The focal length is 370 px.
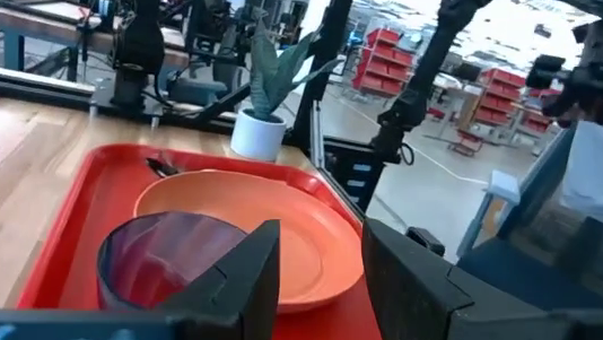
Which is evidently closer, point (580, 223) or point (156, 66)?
point (156, 66)

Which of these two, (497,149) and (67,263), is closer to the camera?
(67,263)

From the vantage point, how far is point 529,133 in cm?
471.0

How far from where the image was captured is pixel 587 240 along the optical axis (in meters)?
1.33

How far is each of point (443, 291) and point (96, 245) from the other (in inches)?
14.30

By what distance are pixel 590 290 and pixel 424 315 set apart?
1667 mm

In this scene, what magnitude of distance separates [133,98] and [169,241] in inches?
21.88

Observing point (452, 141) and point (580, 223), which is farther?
point (452, 141)

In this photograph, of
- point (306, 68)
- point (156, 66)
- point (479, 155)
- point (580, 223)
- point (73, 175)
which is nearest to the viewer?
point (73, 175)

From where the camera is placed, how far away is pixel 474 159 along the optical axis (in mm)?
4900

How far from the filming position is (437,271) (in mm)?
74

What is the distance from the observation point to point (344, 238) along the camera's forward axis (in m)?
0.44

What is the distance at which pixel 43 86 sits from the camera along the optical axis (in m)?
0.68

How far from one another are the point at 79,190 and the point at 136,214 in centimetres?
9.0

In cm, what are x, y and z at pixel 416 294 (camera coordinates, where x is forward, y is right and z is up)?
(7.2, 2.2, -2.4)

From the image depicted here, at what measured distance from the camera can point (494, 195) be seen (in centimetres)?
151.6

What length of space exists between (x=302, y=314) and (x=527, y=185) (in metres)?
1.50

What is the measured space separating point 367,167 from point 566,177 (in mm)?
883

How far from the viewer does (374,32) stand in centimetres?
434.7

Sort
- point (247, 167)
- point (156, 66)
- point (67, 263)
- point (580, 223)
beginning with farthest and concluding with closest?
point (580, 223) > point (156, 66) > point (247, 167) > point (67, 263)

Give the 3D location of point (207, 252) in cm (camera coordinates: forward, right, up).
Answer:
(21.8, -5.7, -5.0)

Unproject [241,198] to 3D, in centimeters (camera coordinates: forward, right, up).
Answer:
(49.6, -8.3, -3.8)

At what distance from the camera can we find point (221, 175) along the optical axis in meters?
0.50
